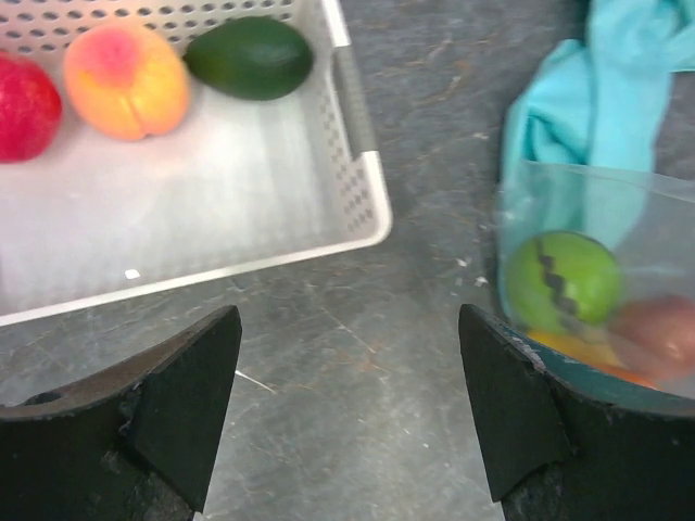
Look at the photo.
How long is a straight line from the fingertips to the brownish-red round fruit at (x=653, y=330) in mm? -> roughly 240 mm
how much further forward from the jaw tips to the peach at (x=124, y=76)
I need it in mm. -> roughly 193 mm
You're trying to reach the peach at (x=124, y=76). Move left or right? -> left
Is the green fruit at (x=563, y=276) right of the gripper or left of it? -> right
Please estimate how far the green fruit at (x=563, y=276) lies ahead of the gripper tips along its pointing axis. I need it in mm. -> roughly 109 mm
